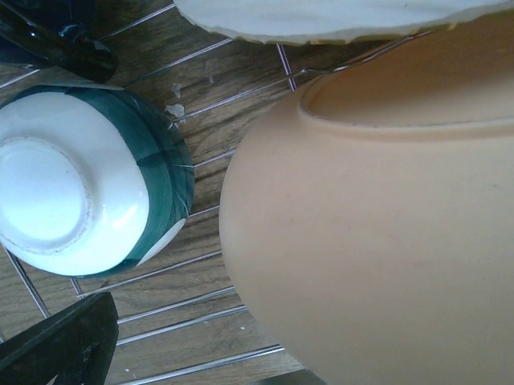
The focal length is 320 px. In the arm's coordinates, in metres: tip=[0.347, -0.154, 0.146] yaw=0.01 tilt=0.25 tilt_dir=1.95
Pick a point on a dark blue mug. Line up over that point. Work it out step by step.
Dark blue mug: pixel (48, 41)
Where the gripper would land: (279, 205)
Error right in the picture ≈ -0.105 m
Error up in the picture ≈ 0.096 m
Picture right, in the arm's axes = (cos(yaw), sin(yaw)) = (cos(0.01), sin(0.01)) = (1.000, 0.010)
Picture up, in the arm's axes = (-sin(yaw), cos(yaw)) = (-0.010, 1.000)
Move = error right × picture right + error up × picture up = -0.105 × (1.000, 0.010) + 0.096 × (-0.010, 1.000) = (-0.106, 0.095) m
Goal = tip + move = (0.347, -0.154) + (-0.106, 0.095) = (0.241, -0.059) m
Length of the move = √((-0.106)² + 0.095²) = 0.142 m
Lined up before the move (within 0.02 m)? 0.142 ≥ 0.02, so no
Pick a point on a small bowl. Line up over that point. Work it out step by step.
Small bowl: pixel (73, 193)
Where the gripper would land: (279, 205)
Error right in the picture ≈ -0.093 m
Error up in the picture ≈ 0.026 m
Picture right, in the arm's axes = (cos(yaw), sin(yaw)) = (cos(0.01), sin(0.01)) = (1.000, 0.010)
Picture up, in the arm's axes = (-sin(yaw), cos(yaw)) = (-0.010, 1.000)
Move = error right × picture right + error up × picture up = -0.093 × (1.000, 0.010) + 0.026 × (-0.010, 1.000) = (-0.093, 0.025) m
Goal = tip + move = (0.347, -0.154) + (-0.093, 0.025) = (0.254, -0.129) m
Length of the move = √((-0.093)² + 0.025²) = 0.096 m
Lined up before the move (within 0.02 m)? 0.096 ≥ 0.02, so no
